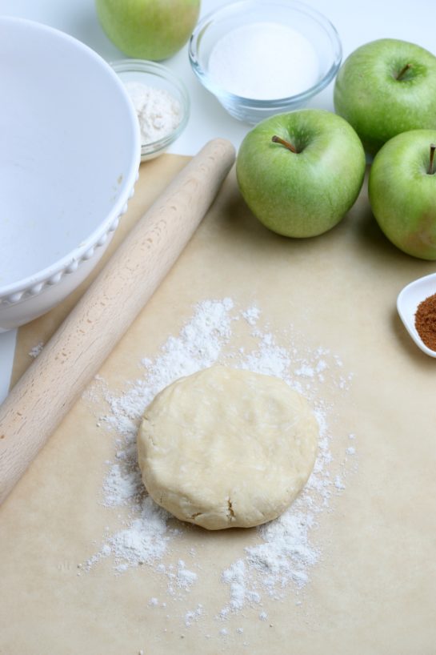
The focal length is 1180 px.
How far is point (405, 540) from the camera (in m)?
0.718
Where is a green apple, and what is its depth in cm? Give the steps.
Pixel: (300, 171)
Opposite edges: (254, 213), (351, 128)
Apparent size = √((351 − 254)² + (213 − 128)²) = 129 px
True size ≈ 8.6 cm
Distance = focal length × true size / apparent size = 1180 × 8.6 / 129 = 78.7 cm
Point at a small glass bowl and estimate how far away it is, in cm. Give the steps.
Pixel: (158, 82)
Opposite edges: (142, 59), (172, 142)
Apparent size = √((172 − 142)² + (142 − 59)²) = 88 px
True size ≈ 6.6 cm
Distance = focal length × true size / apparent size = 1180 × 6.6 / 88 = 88.5 cm
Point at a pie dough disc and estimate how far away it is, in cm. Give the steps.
Pixel: (227, 447)
Opposite edges: (139, 460), (317, 435)
Apparent size = √((317 − 139)² + (460 − 435)²) = 180 px
True size ≈ 10.9 cm
Distance = focal length × true size / apparent size = 1180 × 10.9 / 180 = 71.5 cm
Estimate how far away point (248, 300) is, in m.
0.801
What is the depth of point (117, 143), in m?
0.764
